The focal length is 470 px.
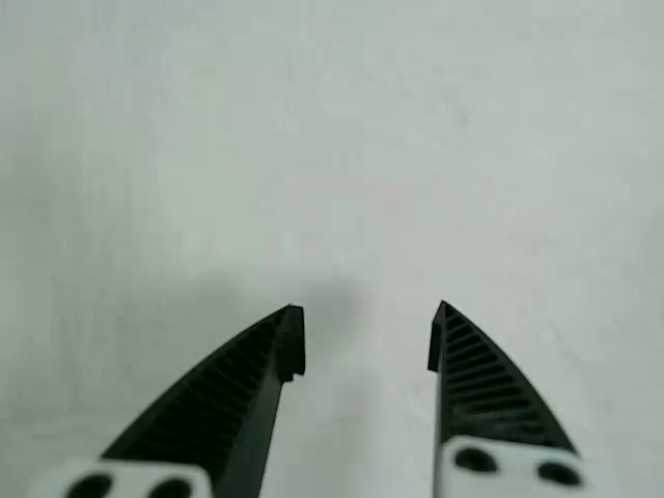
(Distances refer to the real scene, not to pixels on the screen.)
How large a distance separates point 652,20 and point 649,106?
3.5cm

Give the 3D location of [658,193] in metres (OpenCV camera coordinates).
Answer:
(0.121, -0.018, 0.170)

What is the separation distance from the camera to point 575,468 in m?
0.07

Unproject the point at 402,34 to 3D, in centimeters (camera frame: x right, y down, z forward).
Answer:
(3.1, -8.0, 18.1)

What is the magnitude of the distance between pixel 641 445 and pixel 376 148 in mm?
136

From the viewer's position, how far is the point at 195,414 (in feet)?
0.29

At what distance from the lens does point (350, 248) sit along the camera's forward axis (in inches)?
6.64

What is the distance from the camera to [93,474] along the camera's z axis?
0.07 metres

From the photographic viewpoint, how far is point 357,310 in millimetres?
165

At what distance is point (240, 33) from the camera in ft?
0.60

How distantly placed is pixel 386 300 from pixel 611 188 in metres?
0.09

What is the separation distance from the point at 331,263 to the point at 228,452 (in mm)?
95

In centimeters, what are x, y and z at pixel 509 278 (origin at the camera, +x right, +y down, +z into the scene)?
(6.7, 1.3, 16.8)

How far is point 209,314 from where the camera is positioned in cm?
16.8

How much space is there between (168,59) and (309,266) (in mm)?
97

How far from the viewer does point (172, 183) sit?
0.18 metres

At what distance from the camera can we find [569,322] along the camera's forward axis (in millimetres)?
166

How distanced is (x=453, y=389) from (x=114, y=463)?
0.206 feet
